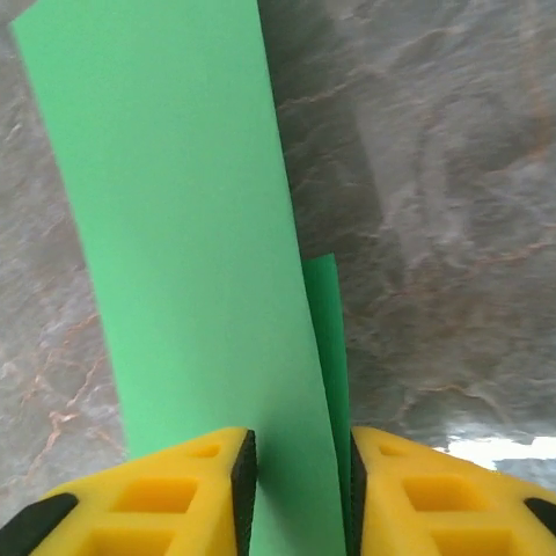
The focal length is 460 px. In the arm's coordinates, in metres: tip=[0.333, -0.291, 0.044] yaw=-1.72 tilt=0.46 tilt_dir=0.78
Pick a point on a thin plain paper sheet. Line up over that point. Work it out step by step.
Thin plain paper sheet: at (182, 231)
Where the gripper would land: (306, 435)
Error right in the image ≈ -0.044 m
Error up in the image ≈ 0.042 m
Image right, in the arm's axes = (cos(yaw), sin(yaw)) = (cos(-1.72), sin(-1.72)) = (-0.149, -0.989)
Image up, in the arm's axes = (-sin(yaw), cos(yaw)) = (0.989, -0.149)
Move = error right · image right + error up · image up = -0.044 · (-0.149, -0.989) + 0.042 · (0.989, -0.149) = (0.048, 0.037) m
Goal = tip + move = (0.333, -0.291) + (0.048, 0.037) = (0.381, -0.254) m
Length of the move = √(0.048² + 0.037²) = 0.061 m
Lined up before moving (within 0.02 m)? 0.061 ≥ 0.02, so no
